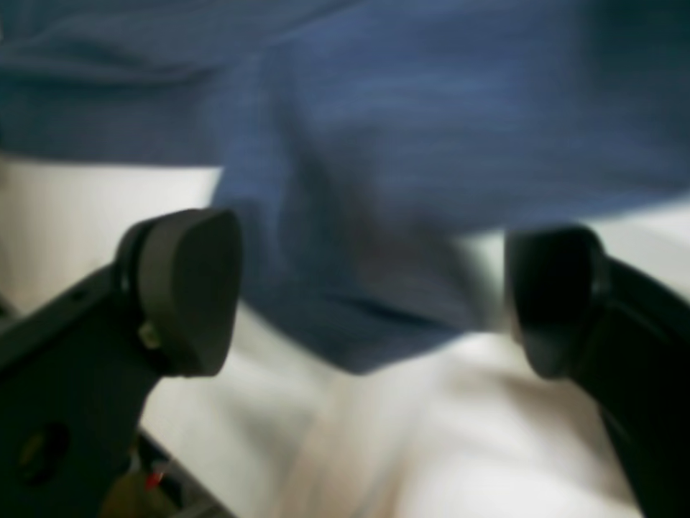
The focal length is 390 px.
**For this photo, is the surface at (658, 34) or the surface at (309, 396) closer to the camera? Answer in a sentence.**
It looks like the surface at (658, 34) is nearer.

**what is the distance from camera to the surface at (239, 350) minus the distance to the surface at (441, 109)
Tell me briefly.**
77mm farther.

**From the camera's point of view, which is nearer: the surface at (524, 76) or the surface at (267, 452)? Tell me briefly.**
The surface at (524, 76), by the look of it.

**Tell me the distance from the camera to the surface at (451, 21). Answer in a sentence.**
It's 145mm away.

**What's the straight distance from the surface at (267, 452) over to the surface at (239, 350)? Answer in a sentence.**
I'd say 56mm.

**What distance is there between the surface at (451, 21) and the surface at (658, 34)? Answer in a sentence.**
It's about 68mm.

